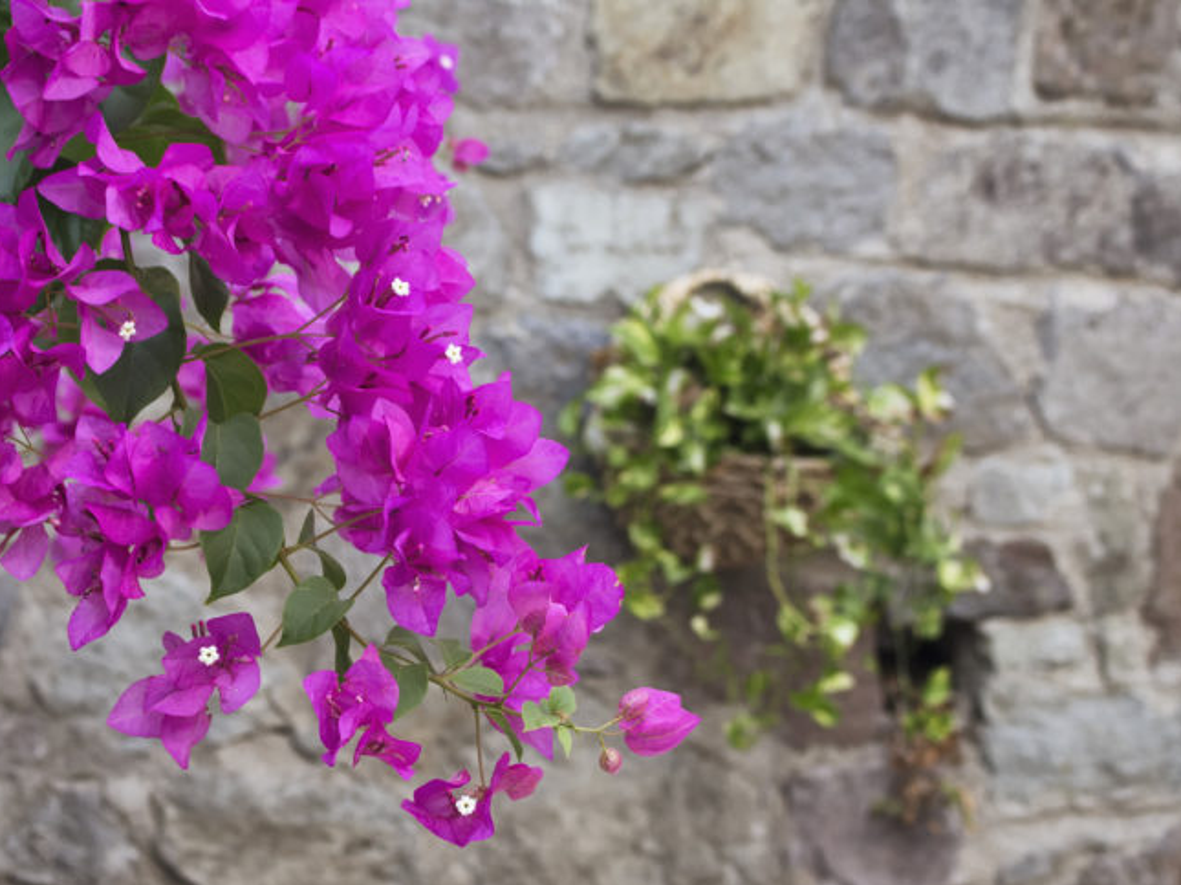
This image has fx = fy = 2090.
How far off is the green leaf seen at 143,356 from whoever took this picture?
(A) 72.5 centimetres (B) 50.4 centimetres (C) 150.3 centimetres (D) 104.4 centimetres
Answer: (D) 104.4 centimetres
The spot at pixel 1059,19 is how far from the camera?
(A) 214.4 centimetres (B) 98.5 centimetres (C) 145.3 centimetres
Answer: (A) 214.4 centimetres
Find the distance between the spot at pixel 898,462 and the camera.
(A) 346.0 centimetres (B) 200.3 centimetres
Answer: (B) 200.3 centimetres
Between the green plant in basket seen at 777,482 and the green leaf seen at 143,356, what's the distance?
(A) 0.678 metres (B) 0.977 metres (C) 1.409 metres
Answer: (B) 0.977 metres
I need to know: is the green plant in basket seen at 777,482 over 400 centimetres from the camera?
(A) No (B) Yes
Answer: (A) No
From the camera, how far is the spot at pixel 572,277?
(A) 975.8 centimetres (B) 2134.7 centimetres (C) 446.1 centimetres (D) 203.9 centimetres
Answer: (D) 203.9 centimetres
